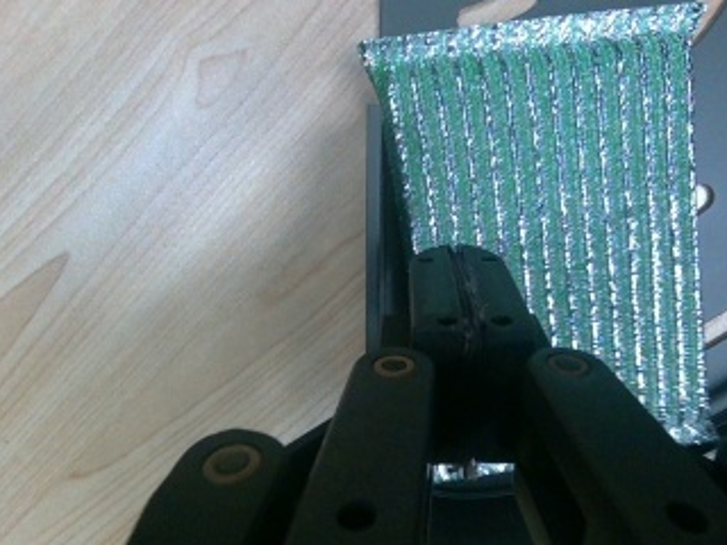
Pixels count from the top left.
Quick one: the point at (273, 71) or the point at (439, 353), which is farther out from the camera? Answer: point at (273, 71)
Identify whichever of the point at (198, 359) and the point at (473, 416) lies farther from the camera. Answer: point at (198, 359)
So how far away from us is the point at (130, 266) in this picture, in m? Number only. Answer: 0.162
Depth order question: does the point at (521, 210) come after the point at (62, 505) going away from the camera? Answer: No.
